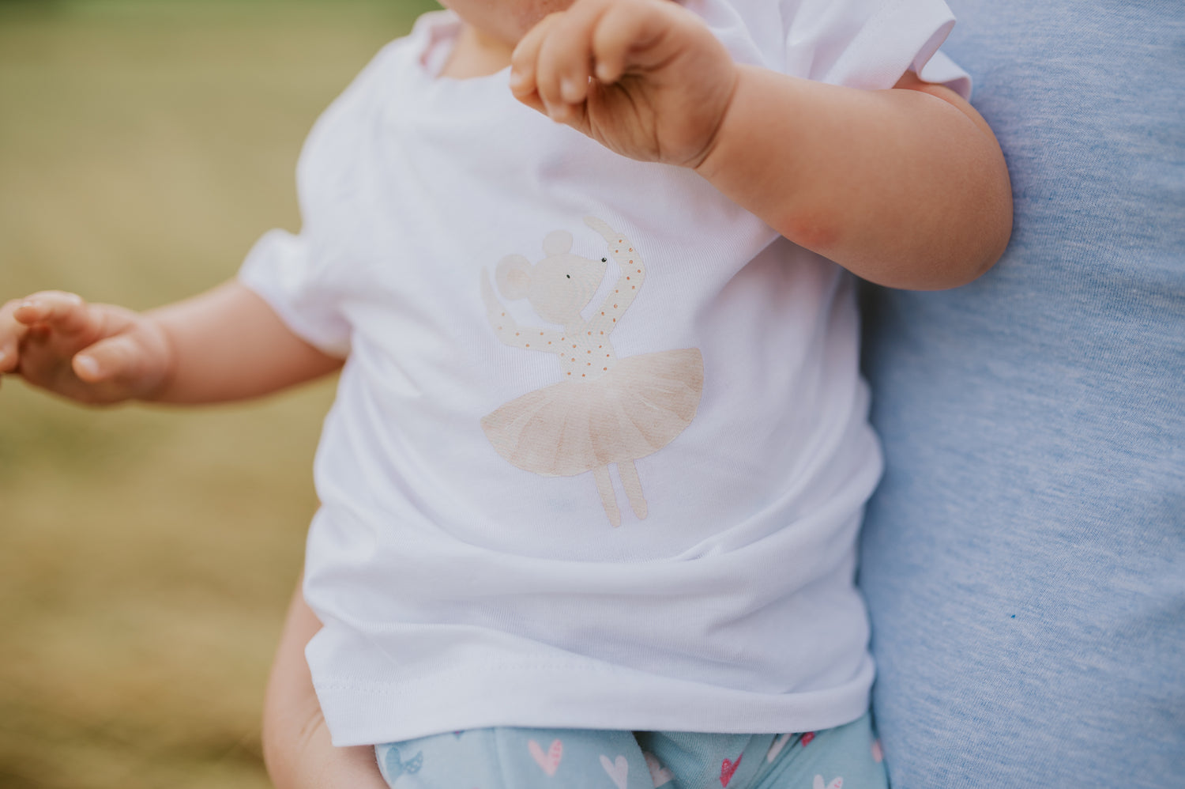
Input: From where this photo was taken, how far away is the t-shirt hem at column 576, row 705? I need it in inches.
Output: I'd estimate 17.2 in.
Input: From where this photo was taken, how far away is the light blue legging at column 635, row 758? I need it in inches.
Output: I'd estimate 17.8 in.
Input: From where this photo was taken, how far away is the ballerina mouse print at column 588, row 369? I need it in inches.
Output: I'd estimate 18.5 in.
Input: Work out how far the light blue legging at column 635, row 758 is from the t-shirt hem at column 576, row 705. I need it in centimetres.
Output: ~3.7 cm
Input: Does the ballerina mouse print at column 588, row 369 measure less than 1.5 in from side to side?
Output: no
